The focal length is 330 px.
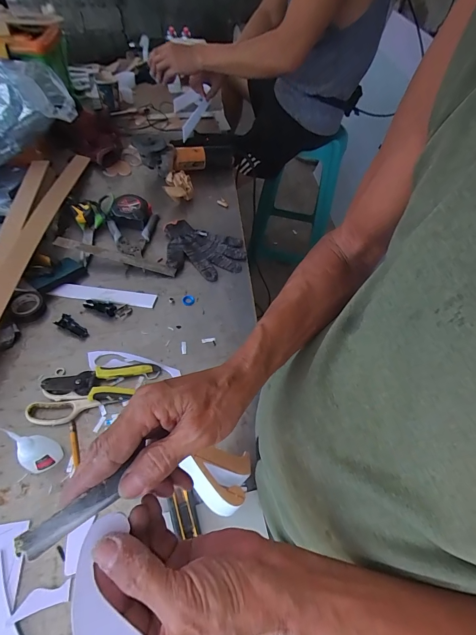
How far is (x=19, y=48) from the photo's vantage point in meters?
0.909

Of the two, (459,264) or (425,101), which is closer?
(459,264)

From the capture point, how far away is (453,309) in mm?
202

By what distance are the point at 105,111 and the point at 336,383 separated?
1.121 m

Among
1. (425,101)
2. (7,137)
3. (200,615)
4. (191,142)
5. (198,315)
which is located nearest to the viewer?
(200,615)

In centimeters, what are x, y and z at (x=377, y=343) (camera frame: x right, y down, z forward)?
(11.8, 2.2, 27.9)

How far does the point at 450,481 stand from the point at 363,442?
0.202ft

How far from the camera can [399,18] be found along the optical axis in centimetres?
100.4

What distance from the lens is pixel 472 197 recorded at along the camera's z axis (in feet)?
0.635

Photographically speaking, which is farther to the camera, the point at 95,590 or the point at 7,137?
the point at 7,137

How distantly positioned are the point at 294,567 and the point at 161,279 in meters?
0.551

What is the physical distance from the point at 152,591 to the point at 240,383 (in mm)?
139

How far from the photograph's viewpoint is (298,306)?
0.334 m

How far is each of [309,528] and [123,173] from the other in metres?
0.926

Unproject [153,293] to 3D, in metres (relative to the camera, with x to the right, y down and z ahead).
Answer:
(-0.169, -0.048, 0.655)

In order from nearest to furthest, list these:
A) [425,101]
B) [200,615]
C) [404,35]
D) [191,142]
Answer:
1. [200,615]
2. [425,101]
3. [191,142]
4. [404,35]

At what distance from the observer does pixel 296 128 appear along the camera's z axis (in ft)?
3.729

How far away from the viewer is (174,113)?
1102 millimetres

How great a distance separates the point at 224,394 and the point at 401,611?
0.605 feet

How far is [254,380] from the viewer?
274 mm

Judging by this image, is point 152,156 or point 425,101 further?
point 152,156

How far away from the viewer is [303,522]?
0.298m

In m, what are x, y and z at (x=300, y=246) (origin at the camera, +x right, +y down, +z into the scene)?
(0.382, -0.433, 2.001)
